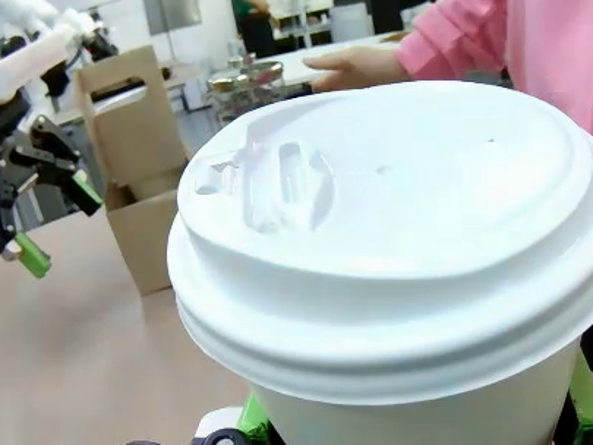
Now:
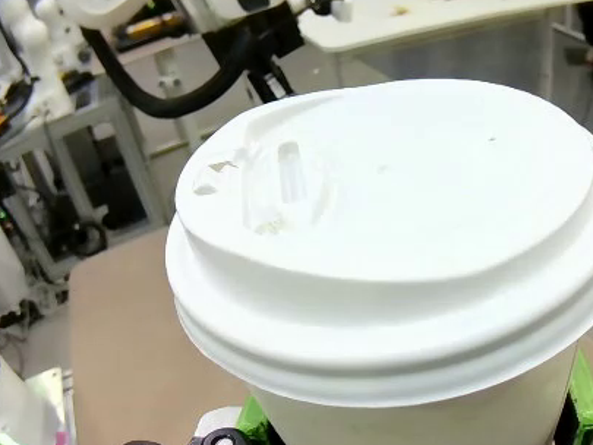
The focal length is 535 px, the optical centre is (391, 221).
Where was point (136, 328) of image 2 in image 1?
out of view
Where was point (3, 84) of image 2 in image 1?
out of view
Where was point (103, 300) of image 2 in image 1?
out of view
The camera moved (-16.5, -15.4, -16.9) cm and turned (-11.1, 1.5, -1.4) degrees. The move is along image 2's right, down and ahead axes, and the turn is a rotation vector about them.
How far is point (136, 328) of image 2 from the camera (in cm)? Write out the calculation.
Same point in image 1: out of view, so can't triangulate
Depth by eye ≈ 67.5 cm
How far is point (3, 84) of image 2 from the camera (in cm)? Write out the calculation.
Same point in image 1: out of view, so can't triangulate
Depth by eye ≈ 216.6 cm
